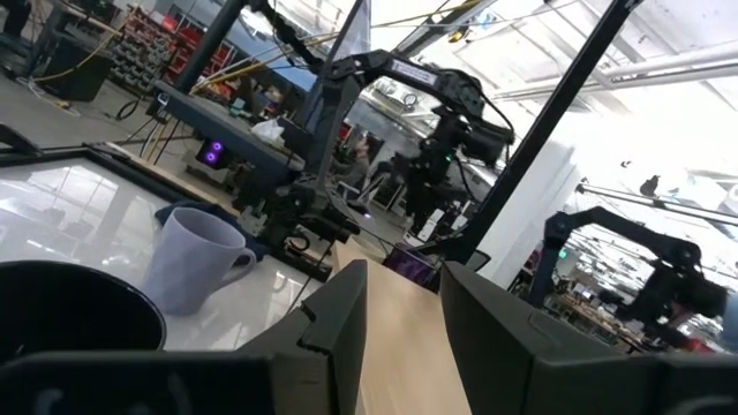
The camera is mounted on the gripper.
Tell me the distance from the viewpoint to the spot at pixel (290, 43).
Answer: 118.1 cm from the camera.
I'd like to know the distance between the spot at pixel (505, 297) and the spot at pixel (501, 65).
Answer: Looks like 431.2 cm.
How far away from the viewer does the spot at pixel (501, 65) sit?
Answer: Roughly 388.4 cm from the viewpoint.
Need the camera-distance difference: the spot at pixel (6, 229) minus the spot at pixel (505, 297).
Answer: That's about 29.3 cm.
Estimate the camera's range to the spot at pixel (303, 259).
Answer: Roughly 75.3 cm.
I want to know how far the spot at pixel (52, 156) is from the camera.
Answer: It's roughly 56.1 cm from the lens.
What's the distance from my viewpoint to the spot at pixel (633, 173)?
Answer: 393.7 cm from the camera.
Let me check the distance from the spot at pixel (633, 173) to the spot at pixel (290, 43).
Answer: Roughly 410.8 cm.
